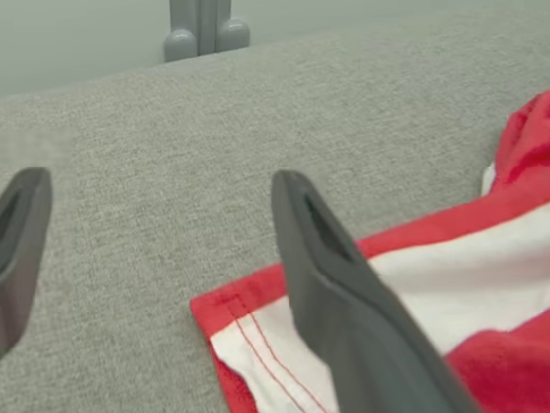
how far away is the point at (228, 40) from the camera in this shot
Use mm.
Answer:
About 657 millimetres
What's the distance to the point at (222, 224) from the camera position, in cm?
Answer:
About 22.8 centimetres
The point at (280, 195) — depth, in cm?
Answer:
About 10.3 centimetres
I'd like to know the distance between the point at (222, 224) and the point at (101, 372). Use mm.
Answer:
About 78 millimetres
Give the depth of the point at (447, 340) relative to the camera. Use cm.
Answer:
About 16.3 centimetres
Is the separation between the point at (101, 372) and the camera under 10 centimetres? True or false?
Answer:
False
